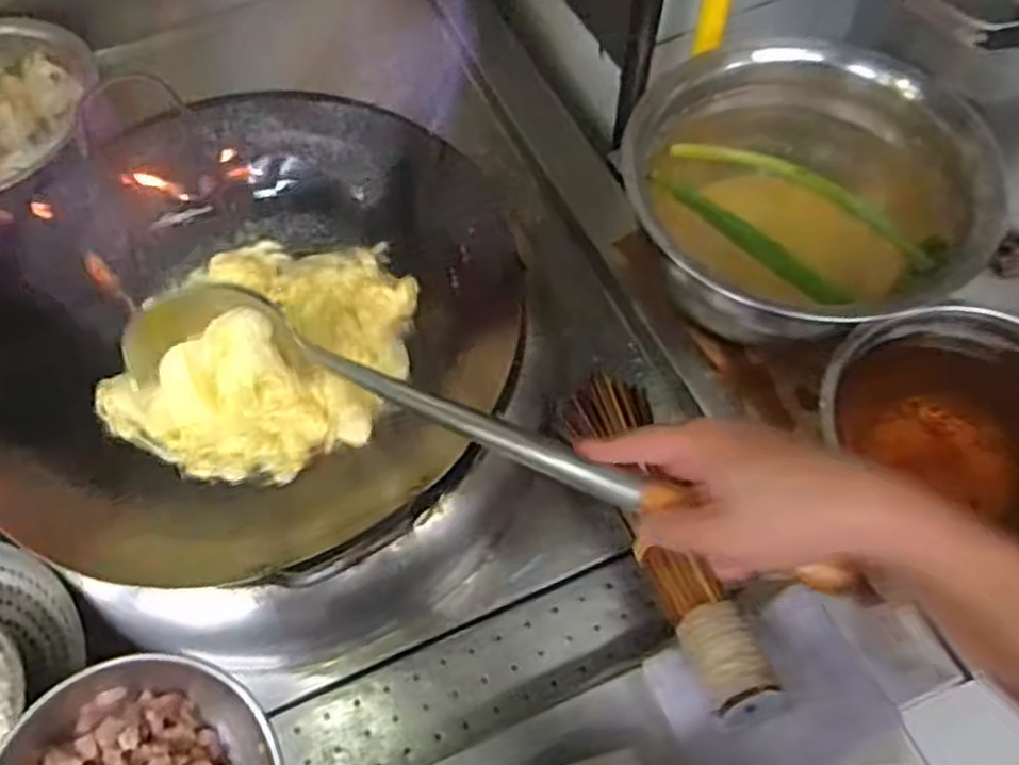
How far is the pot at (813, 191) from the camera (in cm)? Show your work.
Endpoints: (625, 189), (1006, 189)
Actual size ≈ 32.9 cm
Size in pixels = 1006 - 625 = 381 px
Focal length ≈ 820 px
Distance = focal length * actual size / size in pixels = 820 * 32.9 / 381 = 70.8 cm
